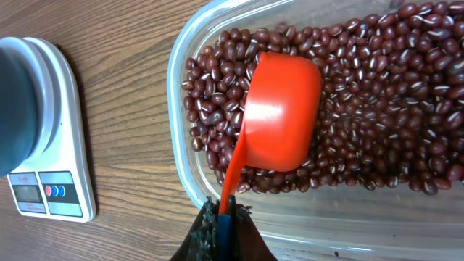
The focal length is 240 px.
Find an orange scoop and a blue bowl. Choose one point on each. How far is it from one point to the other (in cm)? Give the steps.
Orange scoop: pixel (284, 93), depth ≈ 10.8 cm
Blue bowl: pixel (18, 109), depth ≈ 21.6 cm
Gap in the image plane ≈ 22.1 cm
Depth gap = 21.6 - 10.8 = 10.8 cm
Distance = √(gap in the image plane² + depth gap²) = √(22.1² + 10.8²) = 24.6 cm
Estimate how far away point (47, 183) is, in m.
0.28
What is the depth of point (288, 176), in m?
0.14
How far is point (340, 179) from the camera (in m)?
0.14
